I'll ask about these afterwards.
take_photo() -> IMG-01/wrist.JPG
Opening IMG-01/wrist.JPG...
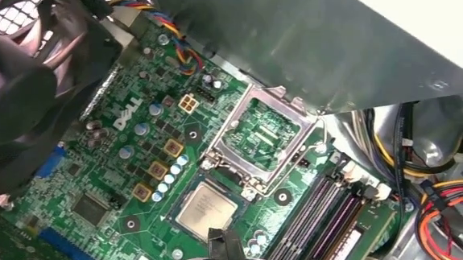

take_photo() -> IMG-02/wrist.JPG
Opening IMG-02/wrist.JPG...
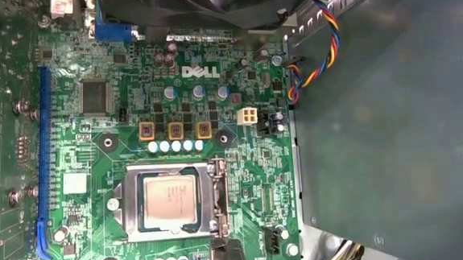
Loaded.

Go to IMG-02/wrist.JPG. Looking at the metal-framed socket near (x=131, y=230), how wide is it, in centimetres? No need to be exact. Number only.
6
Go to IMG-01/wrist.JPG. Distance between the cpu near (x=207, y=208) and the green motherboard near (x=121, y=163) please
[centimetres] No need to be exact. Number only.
7
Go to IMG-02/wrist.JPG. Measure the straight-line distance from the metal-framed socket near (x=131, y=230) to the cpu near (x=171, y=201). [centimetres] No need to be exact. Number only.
3
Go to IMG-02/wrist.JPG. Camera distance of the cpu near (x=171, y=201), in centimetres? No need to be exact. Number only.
20
